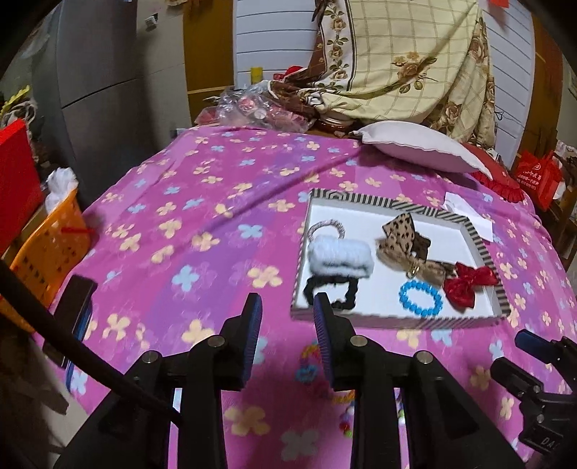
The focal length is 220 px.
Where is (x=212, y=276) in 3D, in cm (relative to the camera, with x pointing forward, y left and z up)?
(28.2, 10.3, -4.6)

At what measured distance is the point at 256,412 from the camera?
0.548 ft

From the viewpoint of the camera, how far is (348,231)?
0.347 m

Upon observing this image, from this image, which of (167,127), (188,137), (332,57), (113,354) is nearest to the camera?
(113,354)

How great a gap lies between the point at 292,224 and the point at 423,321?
24.3 centimetres

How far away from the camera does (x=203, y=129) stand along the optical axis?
2.235 feet

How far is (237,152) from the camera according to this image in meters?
0.568

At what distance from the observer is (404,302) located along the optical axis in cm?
25.1

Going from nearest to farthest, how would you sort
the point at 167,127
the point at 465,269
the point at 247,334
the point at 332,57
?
the point at 247,334 → the point at 465,269 → the point at 332,57 → the point at 167,127

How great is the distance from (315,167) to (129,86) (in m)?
1.189

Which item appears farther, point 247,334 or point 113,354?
point 113,354

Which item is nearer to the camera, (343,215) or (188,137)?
(343,215)

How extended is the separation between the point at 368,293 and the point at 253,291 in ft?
0.478

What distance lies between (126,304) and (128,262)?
77 millimetres

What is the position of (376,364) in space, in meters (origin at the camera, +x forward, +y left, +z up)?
(0.062, -0.029, -0.041)

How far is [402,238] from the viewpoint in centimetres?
28.4

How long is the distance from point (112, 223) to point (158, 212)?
119mm

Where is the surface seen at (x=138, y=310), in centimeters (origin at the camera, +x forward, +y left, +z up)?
(23.5, 19.9, -9.0)

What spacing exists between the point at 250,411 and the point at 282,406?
32 mm

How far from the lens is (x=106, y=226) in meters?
0.350

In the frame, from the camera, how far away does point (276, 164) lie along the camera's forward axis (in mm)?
518

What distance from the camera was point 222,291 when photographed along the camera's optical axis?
0.267 metres
